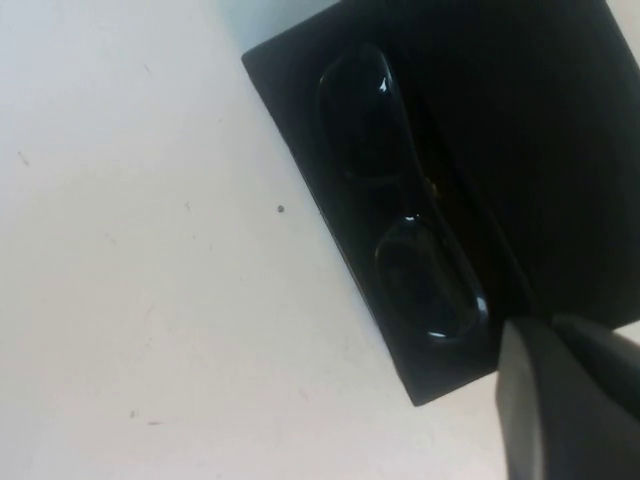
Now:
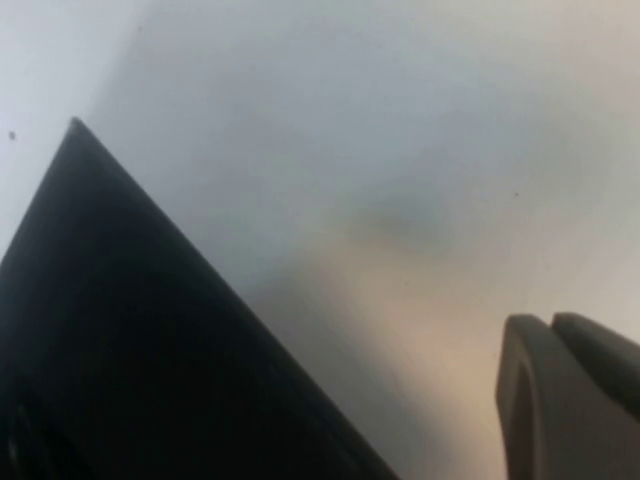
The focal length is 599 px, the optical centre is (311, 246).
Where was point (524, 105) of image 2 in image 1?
out of view
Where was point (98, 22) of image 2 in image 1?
out of view
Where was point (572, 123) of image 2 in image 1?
out of view
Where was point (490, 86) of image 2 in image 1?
out of view
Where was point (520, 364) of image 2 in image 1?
on the gripper
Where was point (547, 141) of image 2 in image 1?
out of view
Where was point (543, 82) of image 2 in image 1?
out of view
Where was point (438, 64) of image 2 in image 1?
out of view
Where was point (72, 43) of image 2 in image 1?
out of view
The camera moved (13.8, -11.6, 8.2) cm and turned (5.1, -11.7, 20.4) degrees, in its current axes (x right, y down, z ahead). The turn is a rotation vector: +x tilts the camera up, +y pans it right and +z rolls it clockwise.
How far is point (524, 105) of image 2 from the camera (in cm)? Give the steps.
Match in image 1: out of view, so can't triangulate
Estimated depth: about 15.7 cm
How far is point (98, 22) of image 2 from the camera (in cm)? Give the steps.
Match in image 1: out of view, so can't triangulate
Estimated depth: about 19.7 cm
